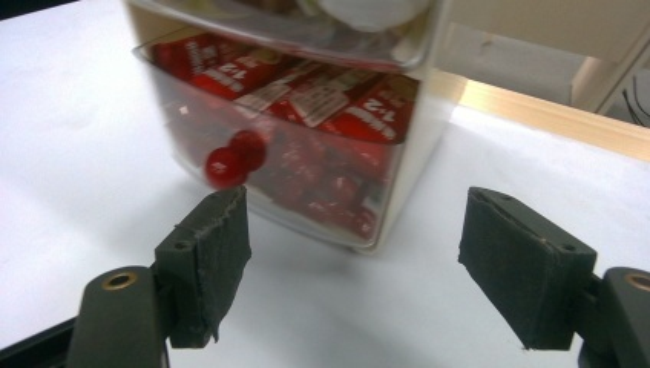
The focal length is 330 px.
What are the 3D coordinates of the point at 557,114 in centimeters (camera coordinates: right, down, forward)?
(22.2, -6.6, 31.5)

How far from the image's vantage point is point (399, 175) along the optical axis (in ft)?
0.40

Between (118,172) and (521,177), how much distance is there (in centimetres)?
25.7

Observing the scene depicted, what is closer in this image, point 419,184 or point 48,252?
point 48,252

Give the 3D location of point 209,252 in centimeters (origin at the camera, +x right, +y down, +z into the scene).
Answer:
(-2.4, 1.4, 7.0)

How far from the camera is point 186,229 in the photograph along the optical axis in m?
0.07

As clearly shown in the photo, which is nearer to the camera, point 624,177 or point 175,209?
point 175,209

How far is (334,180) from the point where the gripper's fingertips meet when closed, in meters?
0.02

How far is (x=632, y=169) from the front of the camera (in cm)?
23.1

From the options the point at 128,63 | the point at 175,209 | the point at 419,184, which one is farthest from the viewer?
the point at 128,63

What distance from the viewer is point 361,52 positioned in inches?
3.74

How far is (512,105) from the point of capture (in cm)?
31.8

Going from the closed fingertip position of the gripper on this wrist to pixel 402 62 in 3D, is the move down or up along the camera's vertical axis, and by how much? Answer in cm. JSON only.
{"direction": "up", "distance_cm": 4.0}

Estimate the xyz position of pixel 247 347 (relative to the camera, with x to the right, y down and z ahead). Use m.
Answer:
(-0.032, 0.068, 0.137)

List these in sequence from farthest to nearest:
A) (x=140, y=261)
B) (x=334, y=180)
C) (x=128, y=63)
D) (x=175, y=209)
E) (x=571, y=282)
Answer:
(x=128, y=63), (x=175, y=209), (x=140, y=261), (x=334, y=180), (x=571, y=282)

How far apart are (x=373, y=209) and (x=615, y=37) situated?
58.39 inches

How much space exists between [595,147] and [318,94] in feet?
0.76

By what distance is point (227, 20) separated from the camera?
0.10 m

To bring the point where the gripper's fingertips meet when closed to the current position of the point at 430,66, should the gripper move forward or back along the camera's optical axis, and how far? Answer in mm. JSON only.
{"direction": "back", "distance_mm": 24}

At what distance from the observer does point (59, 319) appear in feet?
0.46

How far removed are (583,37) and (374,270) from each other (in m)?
1.49

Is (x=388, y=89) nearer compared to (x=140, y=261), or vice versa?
(x=388, y=89)

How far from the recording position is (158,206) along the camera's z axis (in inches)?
7.36

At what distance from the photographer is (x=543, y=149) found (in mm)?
241

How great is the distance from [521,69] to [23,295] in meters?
2.12

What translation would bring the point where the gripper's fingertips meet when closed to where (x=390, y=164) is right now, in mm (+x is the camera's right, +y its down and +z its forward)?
(14, -13, 3)

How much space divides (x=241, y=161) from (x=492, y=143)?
0.19 meters
